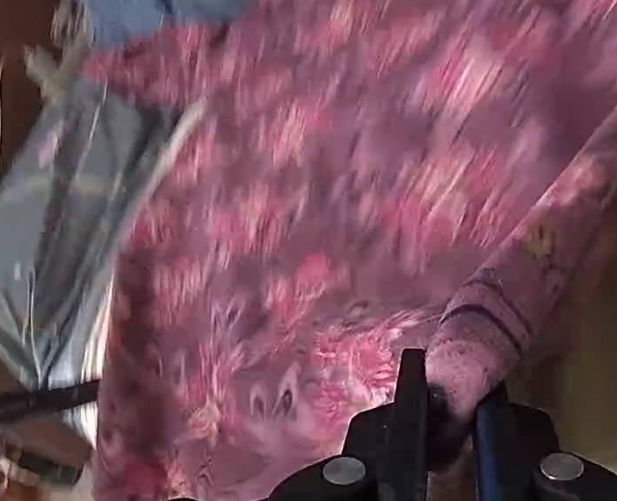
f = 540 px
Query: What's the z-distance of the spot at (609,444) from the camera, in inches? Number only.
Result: 4.4
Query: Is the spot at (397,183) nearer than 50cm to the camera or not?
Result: Yes.
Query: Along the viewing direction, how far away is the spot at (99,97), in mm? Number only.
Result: 741
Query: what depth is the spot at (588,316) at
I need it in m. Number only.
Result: 0.134
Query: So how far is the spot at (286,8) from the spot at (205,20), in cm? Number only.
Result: 22.9
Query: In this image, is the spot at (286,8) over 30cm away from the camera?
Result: Yes.
